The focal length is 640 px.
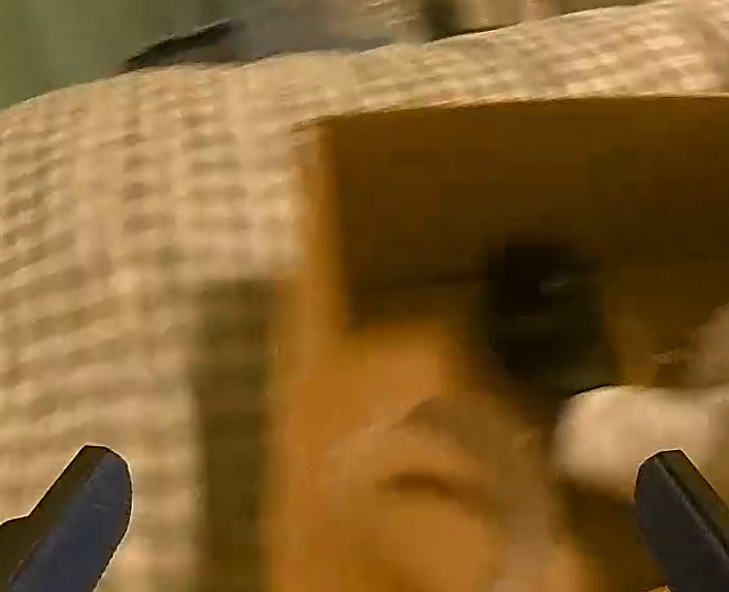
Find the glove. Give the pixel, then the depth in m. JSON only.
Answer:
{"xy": [726, 427], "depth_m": 0.186}

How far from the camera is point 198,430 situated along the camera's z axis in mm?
234

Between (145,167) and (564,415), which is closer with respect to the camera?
(564,415)

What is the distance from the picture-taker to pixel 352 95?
0.36 metres

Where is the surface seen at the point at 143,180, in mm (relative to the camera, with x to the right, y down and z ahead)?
(-110, -57, 299)

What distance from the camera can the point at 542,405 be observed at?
0.26 meters

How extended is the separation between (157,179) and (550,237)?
0.19 meters

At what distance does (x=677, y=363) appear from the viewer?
10.27 inches

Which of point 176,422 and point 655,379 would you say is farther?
point 655,379

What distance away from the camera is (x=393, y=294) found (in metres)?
0.30

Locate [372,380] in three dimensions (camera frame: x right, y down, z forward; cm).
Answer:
(0.3, 3.7, 27.8)

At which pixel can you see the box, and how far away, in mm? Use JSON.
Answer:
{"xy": [561, 149], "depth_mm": 242}

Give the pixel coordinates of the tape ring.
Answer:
(427, 499)

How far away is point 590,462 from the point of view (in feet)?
0.71

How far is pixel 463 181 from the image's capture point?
10.06 inches

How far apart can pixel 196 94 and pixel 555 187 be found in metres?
0.22

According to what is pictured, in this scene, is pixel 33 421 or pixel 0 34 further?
pixel 0 34

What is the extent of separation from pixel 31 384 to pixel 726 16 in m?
0.45

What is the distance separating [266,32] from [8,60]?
71.9cm

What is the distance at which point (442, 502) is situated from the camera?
23.9 cm
